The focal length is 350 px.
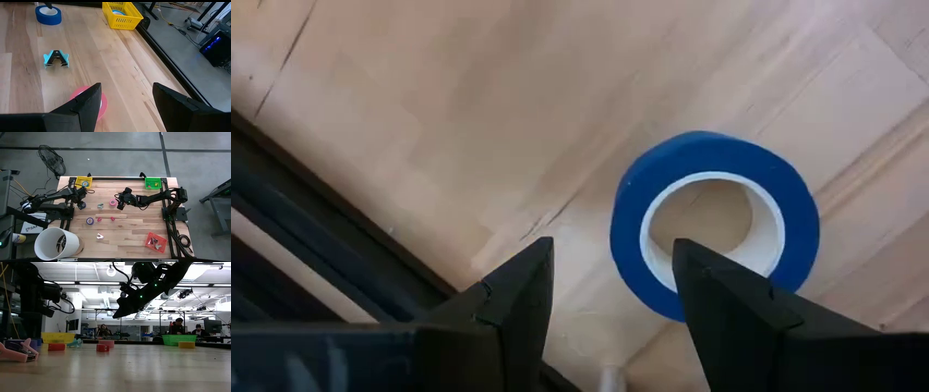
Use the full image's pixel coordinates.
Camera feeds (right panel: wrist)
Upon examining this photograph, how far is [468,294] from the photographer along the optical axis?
0.071 meters

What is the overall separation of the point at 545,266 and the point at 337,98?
0.121m

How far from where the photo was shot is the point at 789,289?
11.5 centimetres

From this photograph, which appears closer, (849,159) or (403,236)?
(849,159)

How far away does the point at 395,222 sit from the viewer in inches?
6.11

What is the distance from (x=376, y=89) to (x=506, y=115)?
0.178ft

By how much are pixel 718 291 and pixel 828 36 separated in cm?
9.7

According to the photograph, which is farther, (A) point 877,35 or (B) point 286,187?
(B) point 286,187

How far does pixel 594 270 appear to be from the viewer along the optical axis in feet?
0.489

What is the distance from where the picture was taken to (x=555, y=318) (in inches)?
6.22

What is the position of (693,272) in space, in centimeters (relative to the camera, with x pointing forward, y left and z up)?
(8.9, -2.8, -1.9)

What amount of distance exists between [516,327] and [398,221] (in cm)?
11.2

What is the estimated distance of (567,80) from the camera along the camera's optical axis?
13.0 cm

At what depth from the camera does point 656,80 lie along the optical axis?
0.412 ft

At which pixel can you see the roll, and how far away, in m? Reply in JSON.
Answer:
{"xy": [713, 225], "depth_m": 0.137}

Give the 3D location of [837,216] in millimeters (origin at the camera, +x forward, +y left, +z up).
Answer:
(130, -95, -6)

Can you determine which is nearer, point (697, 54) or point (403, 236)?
point (697, 54)

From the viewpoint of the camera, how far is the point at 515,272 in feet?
0.263
